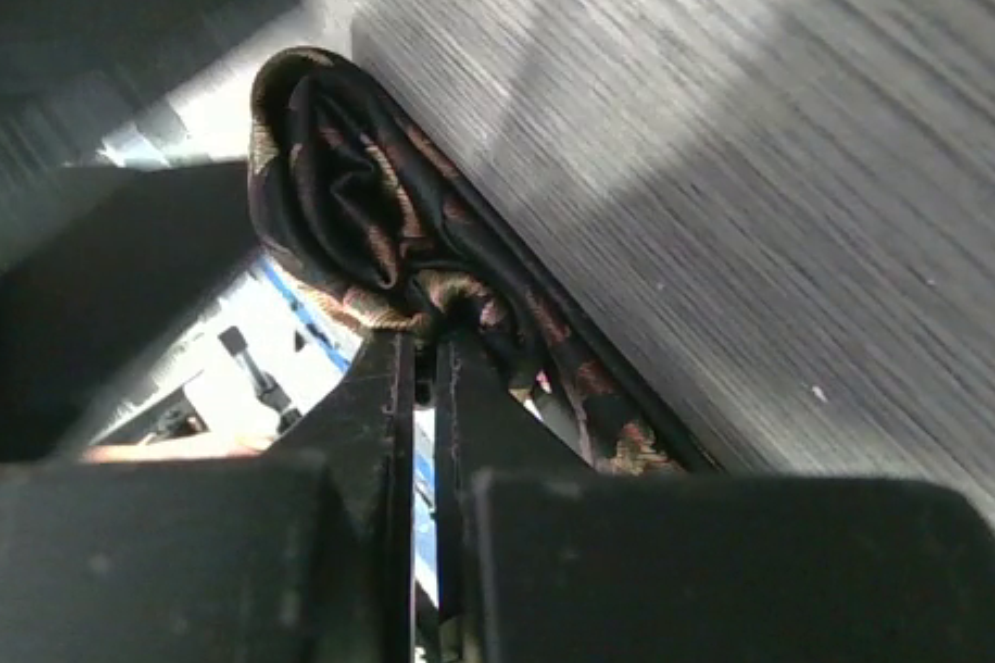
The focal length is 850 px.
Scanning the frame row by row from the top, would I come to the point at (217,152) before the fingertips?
Yes

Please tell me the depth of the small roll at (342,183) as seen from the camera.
14.0cm

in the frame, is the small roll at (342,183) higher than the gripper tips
Yes

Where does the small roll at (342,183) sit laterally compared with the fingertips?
Left 1.5cm

